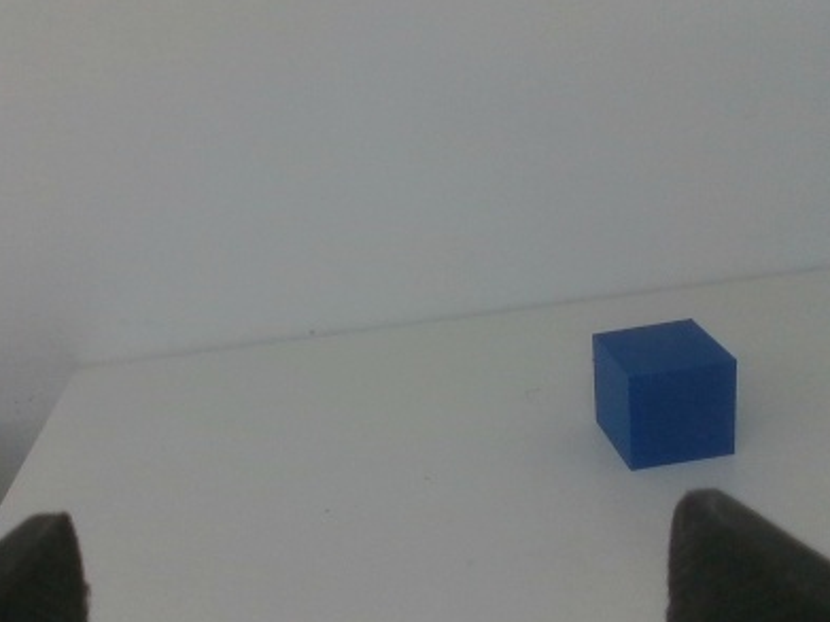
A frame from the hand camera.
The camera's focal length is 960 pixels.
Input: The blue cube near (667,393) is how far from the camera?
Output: I'd say 42.4 centimeters.
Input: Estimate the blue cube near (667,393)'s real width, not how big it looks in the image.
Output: Roughly 6.6 centimeters.
